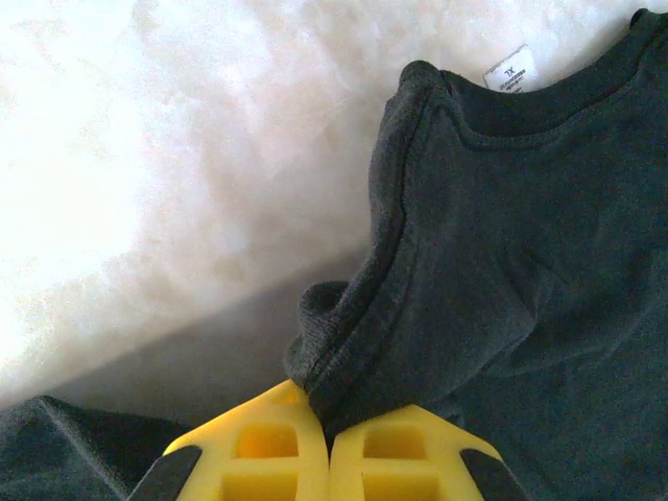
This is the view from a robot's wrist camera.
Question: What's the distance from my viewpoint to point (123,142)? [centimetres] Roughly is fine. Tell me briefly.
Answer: The distance between the lens and point (123,142) is 15 centimeters.

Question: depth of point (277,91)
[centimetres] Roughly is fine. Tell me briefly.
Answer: Point (277,91) is at a depth of 16 centimeters.

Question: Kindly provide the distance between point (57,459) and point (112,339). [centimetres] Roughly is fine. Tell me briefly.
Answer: Between point (57,459) and point (112,339), the distance is 5 centimeters.

